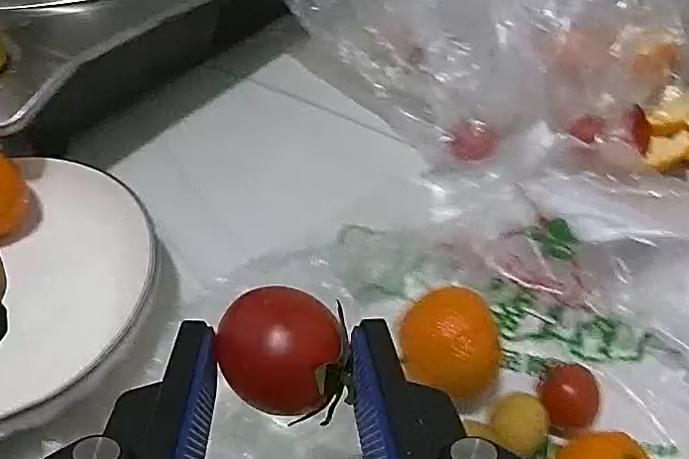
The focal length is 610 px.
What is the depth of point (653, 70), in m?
0.380
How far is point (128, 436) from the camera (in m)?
0.085
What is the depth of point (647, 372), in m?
0.230
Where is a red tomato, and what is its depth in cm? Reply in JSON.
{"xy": [278, 349], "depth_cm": 11.3}
